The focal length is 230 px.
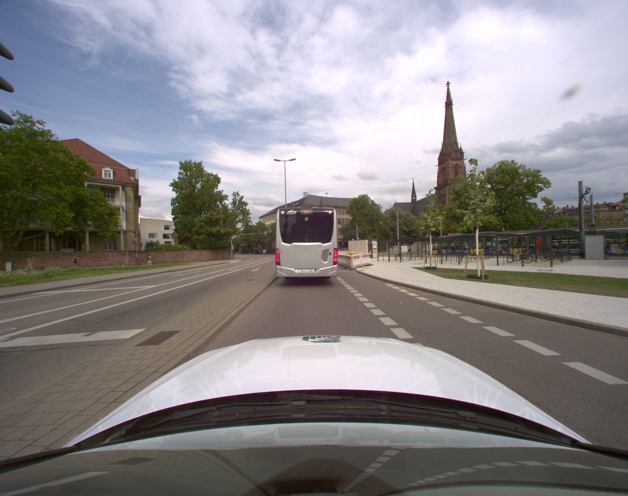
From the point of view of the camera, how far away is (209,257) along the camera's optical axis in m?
47.5

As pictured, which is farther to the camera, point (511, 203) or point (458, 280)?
point (511, 203)

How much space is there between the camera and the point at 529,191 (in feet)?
166

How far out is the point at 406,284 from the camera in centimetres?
938

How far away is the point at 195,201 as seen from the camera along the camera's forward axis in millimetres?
49200

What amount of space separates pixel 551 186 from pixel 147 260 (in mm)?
76040

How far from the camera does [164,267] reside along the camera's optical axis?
91.5ft

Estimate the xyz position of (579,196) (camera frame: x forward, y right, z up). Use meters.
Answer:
(21.58, 23.94, 4.53)

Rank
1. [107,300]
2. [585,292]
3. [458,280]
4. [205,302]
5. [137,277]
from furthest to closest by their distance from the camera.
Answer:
[137,277] → [458,280] → [107,300] → [585,292] → [205,302]

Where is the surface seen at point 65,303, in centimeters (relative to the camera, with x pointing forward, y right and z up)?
(850, -914, -202)

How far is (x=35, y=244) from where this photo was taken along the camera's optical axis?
126 feet

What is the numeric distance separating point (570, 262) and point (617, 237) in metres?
8.59

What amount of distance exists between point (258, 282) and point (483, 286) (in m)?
8.87

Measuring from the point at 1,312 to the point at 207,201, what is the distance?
46896 mm

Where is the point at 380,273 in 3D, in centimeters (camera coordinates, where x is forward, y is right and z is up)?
(1352, 359, -154)

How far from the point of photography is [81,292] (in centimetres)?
1132

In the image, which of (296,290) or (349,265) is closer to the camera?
(296,290)

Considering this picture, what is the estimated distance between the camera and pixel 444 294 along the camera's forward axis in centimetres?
749

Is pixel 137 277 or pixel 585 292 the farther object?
pixel 137 277

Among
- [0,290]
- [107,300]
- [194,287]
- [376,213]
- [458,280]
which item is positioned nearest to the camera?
[107,300]

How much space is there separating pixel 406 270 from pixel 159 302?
1399cm

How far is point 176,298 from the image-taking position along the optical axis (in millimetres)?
7994

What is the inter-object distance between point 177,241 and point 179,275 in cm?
5494
